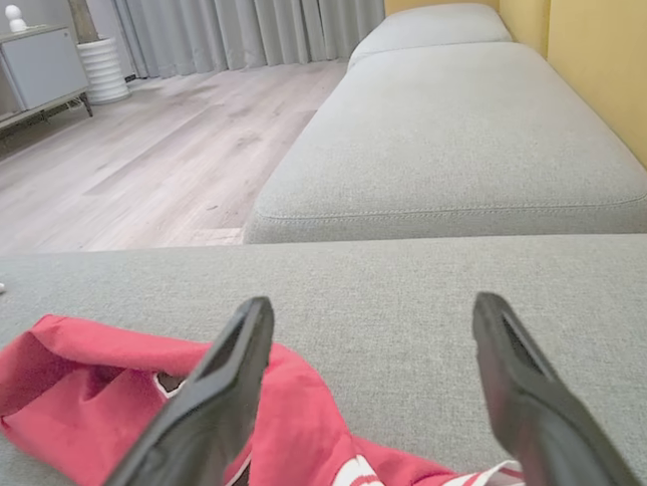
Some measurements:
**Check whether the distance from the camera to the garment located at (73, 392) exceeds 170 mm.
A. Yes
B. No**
A

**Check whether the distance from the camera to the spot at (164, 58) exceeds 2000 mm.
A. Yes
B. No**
A

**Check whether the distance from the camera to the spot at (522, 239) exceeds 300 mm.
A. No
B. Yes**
B

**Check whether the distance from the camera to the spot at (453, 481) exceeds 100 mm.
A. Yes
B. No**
A

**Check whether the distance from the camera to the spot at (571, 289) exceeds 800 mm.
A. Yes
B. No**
B

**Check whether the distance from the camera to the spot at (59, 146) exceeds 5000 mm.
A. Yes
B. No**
B

